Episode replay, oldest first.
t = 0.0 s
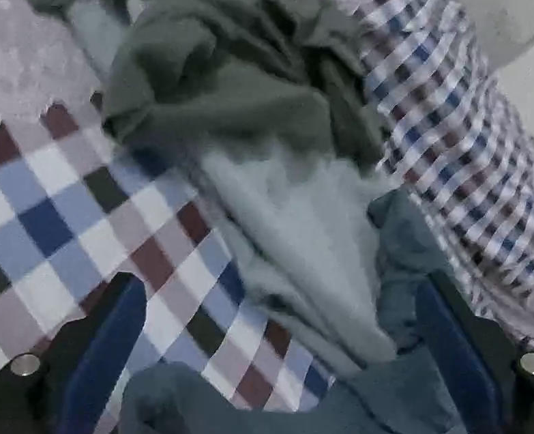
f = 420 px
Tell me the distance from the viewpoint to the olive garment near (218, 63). Close to 274 millimetres.
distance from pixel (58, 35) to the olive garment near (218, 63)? About 114 millimetres apart.
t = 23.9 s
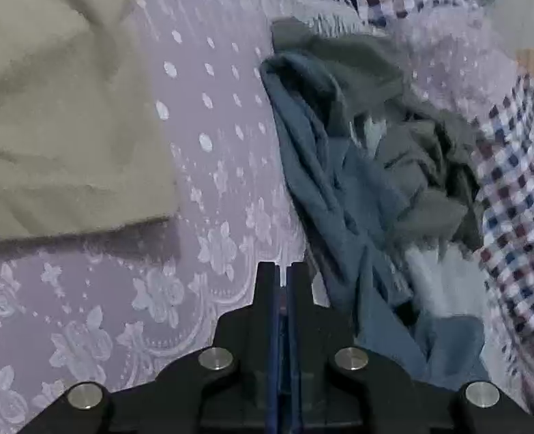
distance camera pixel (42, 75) Maybe 130 millimetres.
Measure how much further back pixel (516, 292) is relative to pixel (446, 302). Approximately 370 millimetres.
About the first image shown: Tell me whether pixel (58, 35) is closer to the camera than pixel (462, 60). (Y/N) Y.
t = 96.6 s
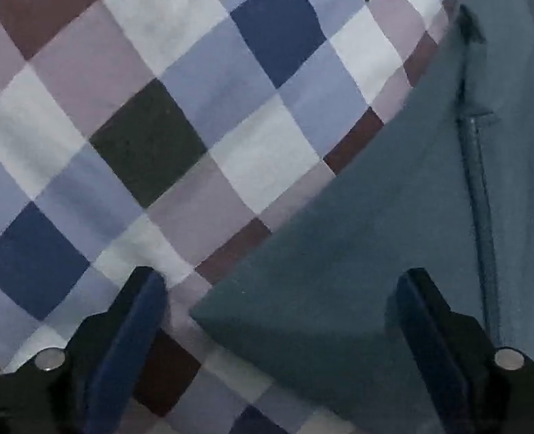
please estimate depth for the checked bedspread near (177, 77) Its depth is about 99 millimetres.
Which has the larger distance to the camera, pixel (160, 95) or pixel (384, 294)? Pixel (384, 294).
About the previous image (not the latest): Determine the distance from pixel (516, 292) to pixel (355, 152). Roughly 675 millimetres.
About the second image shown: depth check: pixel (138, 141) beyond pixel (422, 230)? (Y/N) N.
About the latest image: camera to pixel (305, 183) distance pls Looks like 119 millimetres.
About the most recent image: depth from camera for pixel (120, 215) The depth is 103 millimetres.
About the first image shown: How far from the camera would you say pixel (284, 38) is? I'd estimate 375 millimetres.
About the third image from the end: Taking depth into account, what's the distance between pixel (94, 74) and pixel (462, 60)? That's roughly 651 millimetres.
